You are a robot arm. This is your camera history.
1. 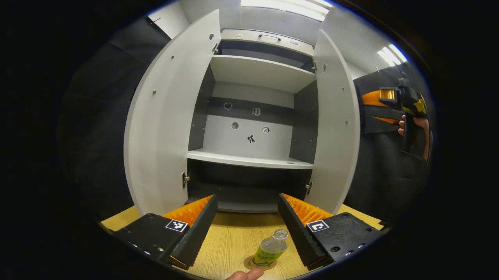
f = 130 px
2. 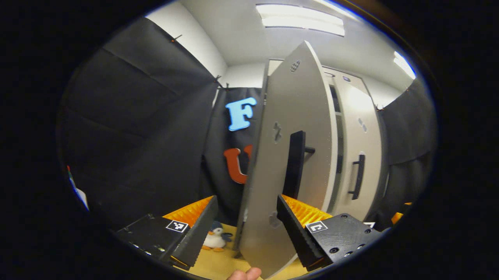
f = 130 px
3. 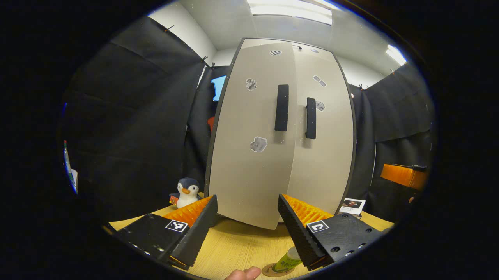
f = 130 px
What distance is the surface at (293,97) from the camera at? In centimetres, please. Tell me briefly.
Approximately 30.6 cm.
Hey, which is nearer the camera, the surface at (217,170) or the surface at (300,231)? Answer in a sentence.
It's the surface at (300,231).
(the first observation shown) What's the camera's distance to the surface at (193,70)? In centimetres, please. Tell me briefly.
Depth: 25.1 cm.
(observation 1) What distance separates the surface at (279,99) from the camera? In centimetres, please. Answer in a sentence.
It's 63.8 cm away.
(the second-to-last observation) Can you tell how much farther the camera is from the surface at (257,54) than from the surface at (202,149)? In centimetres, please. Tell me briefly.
by 33.2 cm
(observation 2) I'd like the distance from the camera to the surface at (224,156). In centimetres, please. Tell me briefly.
Estimated at 100.1 cm.
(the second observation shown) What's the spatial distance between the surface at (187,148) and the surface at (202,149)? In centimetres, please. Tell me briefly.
Around 19.2 cm.
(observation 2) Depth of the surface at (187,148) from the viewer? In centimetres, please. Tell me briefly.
About 78.5 cm from the camera.
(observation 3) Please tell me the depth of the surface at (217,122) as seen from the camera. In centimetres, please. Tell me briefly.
About 39.4 cm.
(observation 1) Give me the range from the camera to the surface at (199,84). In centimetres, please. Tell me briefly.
About 33.3 cm.
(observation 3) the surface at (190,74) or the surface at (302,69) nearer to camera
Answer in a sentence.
That would be the surface at (302,69).
